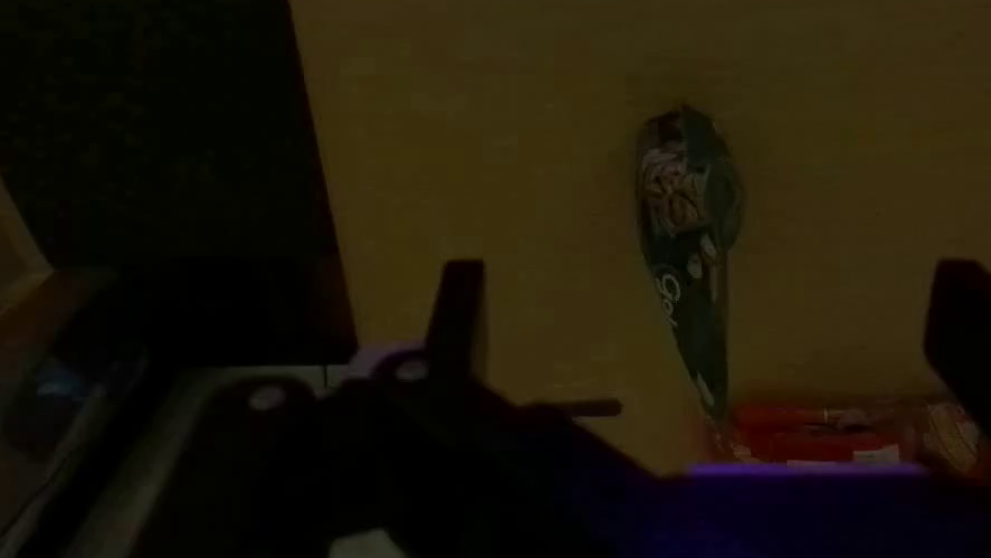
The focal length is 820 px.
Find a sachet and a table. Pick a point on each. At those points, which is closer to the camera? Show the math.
Sachet: pixel (685, 254), depth ≈ 44.8 cm
Table: pixel (511, 9), depth ≈ 50.7 cm
Depths: 44.8 < 50.7
Answer: sachet
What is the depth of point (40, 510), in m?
1.047
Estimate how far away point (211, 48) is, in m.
0.819
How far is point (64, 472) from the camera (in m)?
1.096
